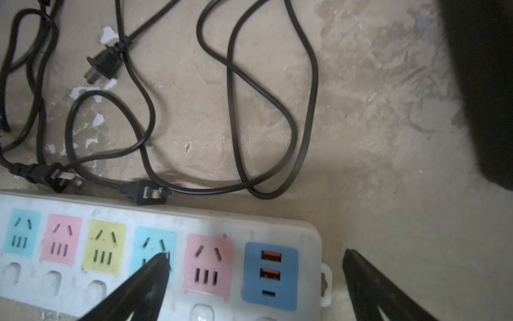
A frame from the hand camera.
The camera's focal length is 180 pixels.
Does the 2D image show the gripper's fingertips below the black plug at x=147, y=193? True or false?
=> True.
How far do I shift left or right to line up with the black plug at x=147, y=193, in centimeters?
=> Left by 9.0cm.
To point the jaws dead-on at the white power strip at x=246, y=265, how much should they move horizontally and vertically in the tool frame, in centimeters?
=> Left by 0.7cm, then down by 2.7cm.
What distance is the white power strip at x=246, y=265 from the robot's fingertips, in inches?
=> 1.3in.
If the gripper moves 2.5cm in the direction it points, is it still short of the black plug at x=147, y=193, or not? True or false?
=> True.
